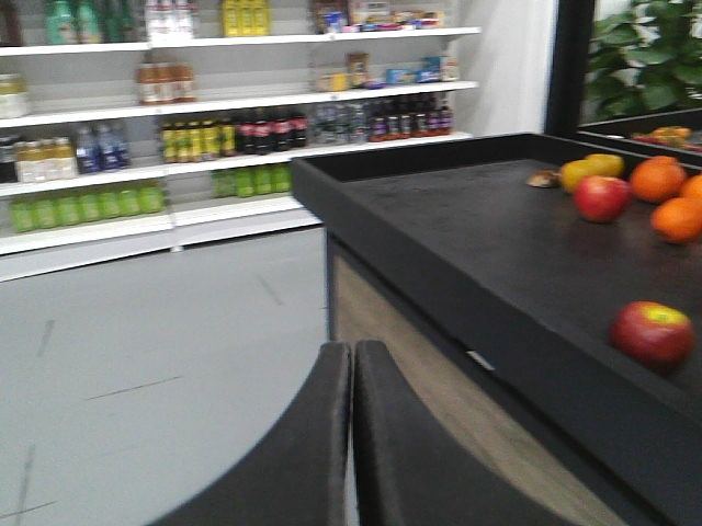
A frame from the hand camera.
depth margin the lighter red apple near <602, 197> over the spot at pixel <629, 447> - 0.54 metres
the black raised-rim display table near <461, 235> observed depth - 0.99 metres
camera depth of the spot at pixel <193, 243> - 2.93 metres
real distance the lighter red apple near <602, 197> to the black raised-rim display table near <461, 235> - 0.27 metres
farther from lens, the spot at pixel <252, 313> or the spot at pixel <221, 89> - The spot at pixel <221, 89>
